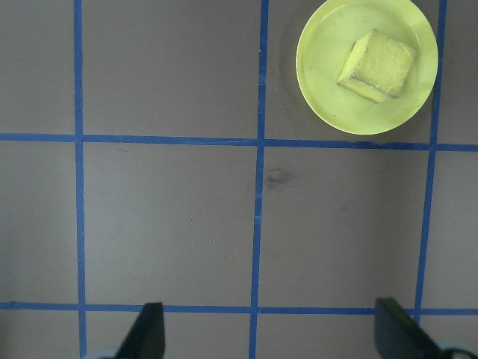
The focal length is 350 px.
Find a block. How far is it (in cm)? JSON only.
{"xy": [379, 61], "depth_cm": 39.9}
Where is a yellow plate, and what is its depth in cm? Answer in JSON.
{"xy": [340, 22], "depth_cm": 45.0}
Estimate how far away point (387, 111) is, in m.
0.462
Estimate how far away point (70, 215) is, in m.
0.476
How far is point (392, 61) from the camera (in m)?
0.399
